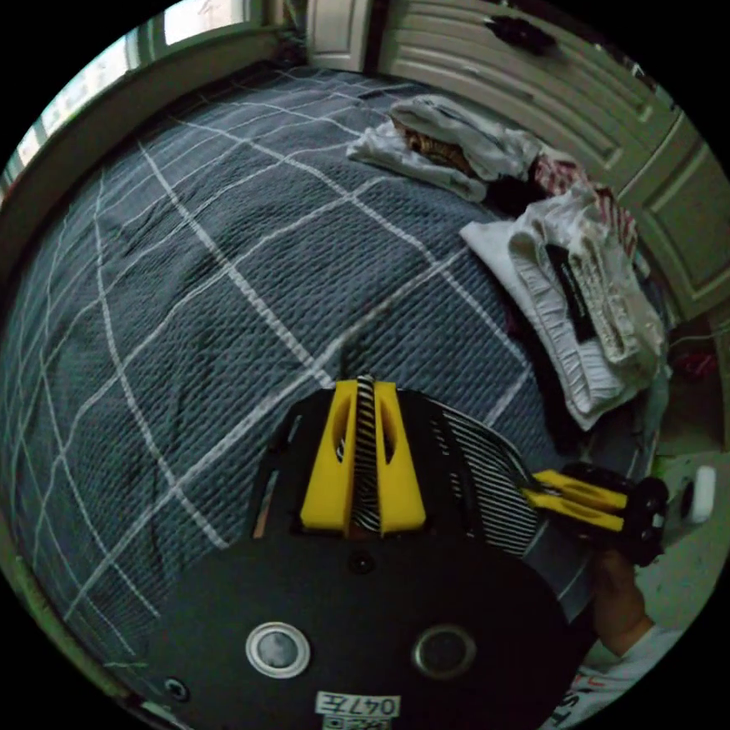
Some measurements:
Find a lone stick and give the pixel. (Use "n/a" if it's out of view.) n/a
